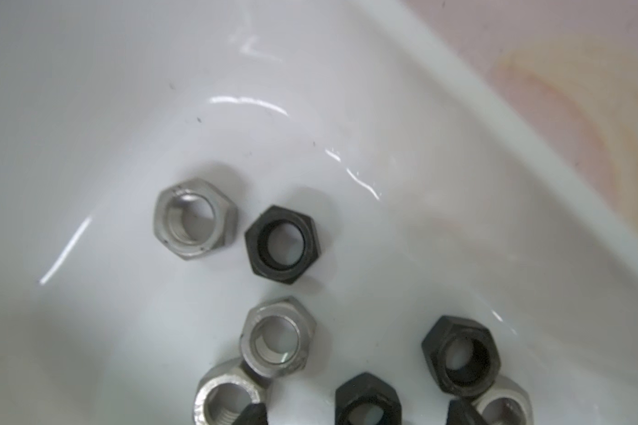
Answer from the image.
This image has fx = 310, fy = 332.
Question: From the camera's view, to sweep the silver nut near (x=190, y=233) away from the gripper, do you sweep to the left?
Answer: yes

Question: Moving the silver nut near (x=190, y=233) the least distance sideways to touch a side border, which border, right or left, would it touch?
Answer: left

